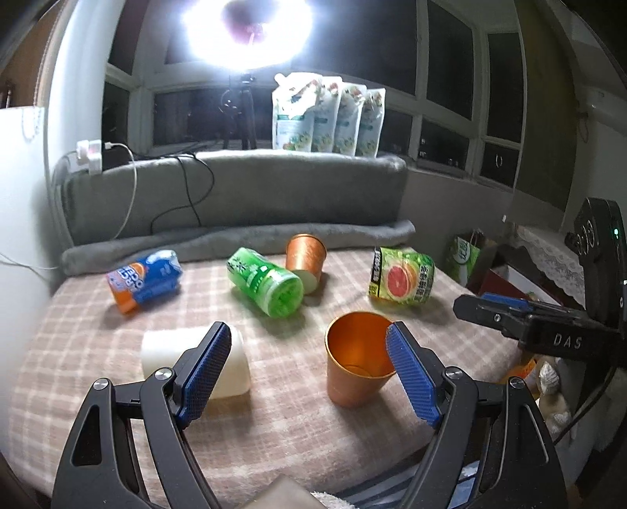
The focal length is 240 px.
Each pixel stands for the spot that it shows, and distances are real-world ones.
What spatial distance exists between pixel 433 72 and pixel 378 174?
1.39 m

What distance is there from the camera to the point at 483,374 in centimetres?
23.1

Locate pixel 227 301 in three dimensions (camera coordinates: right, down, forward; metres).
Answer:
(-0.121, 0.061, 0.343)

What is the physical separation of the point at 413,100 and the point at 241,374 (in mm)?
1641

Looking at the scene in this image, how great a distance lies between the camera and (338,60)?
969 millimetres

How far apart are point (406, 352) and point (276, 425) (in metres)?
0.17

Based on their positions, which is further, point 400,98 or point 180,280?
point 400,98

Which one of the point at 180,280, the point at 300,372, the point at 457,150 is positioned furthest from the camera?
the point at 457,150

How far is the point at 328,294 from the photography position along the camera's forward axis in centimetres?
38.0

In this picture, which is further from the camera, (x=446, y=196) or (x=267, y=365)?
(x=446, y=196)

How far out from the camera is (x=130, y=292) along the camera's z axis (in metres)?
0.27

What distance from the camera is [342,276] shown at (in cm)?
43.0

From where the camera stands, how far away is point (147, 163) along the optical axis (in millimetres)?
359

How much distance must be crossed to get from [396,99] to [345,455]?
5.212 ft

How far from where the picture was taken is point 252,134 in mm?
485

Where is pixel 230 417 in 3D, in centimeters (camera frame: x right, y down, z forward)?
(-7.5, 14.9, 18.5)

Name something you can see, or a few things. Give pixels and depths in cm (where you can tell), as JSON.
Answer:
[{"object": "white cup", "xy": [231, 362]}, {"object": "orange metal cup", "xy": [355, 362], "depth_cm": 24.1}, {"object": "green bottle", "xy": [267, 286], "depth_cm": 29.4}, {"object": "grapefruit-label bottle", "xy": [402, 280], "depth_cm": 32.5}, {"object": "blue-orange bottle", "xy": [145, 280], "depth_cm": 28.9}, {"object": "grey rolled cushion", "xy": [235, 239], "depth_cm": 44.5}]

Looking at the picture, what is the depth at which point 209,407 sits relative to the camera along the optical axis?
19.1cm
